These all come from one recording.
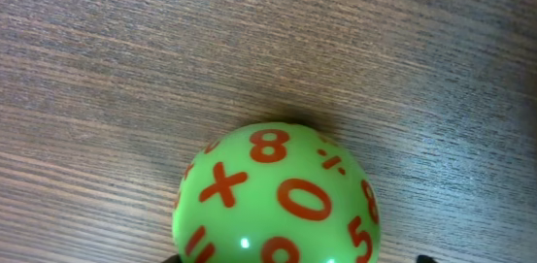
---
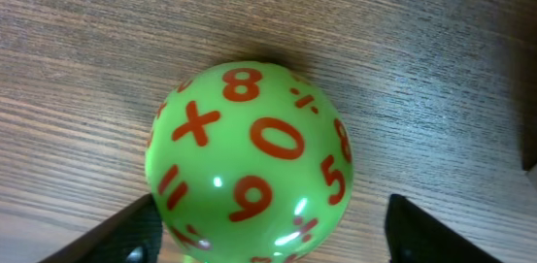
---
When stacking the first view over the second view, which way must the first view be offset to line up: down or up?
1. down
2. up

2

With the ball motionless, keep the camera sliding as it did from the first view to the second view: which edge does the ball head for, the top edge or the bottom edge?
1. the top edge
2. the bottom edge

1

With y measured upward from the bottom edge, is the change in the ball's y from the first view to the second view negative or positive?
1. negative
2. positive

2

